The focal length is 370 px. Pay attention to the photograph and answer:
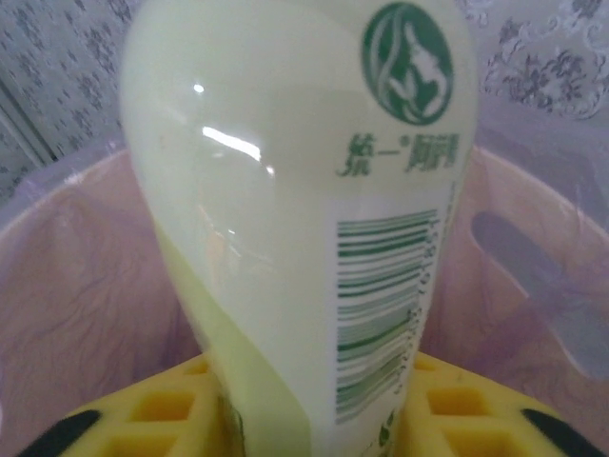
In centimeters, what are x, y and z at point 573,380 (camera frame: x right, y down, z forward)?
(11.4, 6.5, 15.7)

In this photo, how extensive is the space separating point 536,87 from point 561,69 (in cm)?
1.5

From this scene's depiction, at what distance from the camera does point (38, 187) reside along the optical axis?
0.161 metres

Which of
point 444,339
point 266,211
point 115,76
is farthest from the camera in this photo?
point 115,76

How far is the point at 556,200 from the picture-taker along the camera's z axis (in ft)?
0.512

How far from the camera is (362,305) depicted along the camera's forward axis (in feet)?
0.187

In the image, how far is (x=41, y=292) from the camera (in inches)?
6.62

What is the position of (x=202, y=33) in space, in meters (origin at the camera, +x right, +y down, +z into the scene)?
(-0.015, -0.028, 0.053)

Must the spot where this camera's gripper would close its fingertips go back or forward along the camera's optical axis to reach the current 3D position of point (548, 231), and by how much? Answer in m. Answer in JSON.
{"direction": "forward", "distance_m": 0.070}

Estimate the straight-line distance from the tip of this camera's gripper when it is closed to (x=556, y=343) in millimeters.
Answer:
135

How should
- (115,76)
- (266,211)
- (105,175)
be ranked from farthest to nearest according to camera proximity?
(115,76) > (105,175) > (266,211)

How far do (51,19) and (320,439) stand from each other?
1.648 feet

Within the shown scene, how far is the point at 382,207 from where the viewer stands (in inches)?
2.19

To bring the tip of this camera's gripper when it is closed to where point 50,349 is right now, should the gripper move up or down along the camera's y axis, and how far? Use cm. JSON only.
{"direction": "down", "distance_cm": 2.3}

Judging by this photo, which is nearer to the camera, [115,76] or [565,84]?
[565,84]

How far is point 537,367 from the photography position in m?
0.178

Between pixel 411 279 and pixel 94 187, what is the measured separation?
0.538ft

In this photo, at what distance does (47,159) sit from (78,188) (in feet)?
1.952

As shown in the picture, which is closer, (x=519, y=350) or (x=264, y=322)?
(x=264, y=322)

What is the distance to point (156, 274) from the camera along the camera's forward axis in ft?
0.745

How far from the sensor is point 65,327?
0.602ft

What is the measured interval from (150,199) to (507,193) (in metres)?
0.166

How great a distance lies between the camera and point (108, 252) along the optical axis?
0.189m

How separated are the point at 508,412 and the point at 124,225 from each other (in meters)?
0.184

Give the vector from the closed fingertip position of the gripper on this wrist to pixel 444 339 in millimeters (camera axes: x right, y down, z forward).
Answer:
(97, 43, 169)

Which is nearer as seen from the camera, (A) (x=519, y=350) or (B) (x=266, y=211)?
(B) (x=266, y=211)

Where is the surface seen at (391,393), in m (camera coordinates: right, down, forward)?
(0.016, 0.030, 0.067)
